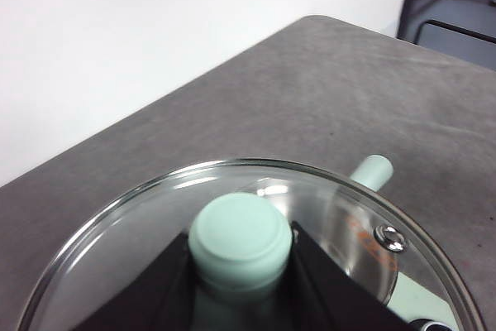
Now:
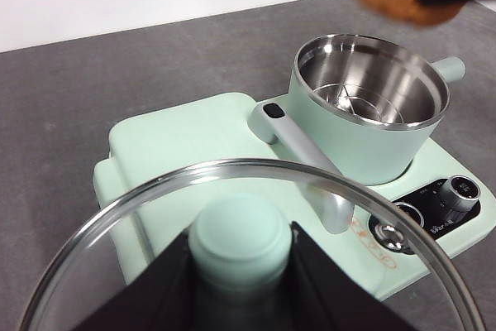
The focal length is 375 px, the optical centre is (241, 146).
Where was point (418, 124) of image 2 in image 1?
hidden
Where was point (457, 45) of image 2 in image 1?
[364, 89]
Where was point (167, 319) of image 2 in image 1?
on the gripper
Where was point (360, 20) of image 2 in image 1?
[261, 88]
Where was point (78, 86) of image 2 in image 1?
out of view
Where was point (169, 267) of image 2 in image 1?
on the gripper
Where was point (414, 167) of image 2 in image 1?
hidden
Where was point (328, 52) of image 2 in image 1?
hidden
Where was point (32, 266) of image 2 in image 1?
out of view
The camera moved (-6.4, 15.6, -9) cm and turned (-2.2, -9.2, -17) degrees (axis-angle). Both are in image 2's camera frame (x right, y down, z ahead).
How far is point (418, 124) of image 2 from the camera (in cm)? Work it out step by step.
Match in image 1: hidden, so can't triangulate
Depth ~ 34.8 cm
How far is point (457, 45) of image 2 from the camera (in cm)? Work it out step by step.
Match in image 1: (364, 89)
Lens distortion: small
Corrected for the turn = (364, 89) rotated by (2.2, 9.2, 17) degrees = (450, 121)
Shift in y = 121 - 45 = 76 px
Pixels from centre = 121 - 146 = -25 px
Depth = (focal length * move down - pixels from centre * move ahead) / shift = (375 * 15.6 - (-25) * (-9)) / 76 = (5850 - 225) / 76 = 5625 / 76 = 74.0 cm
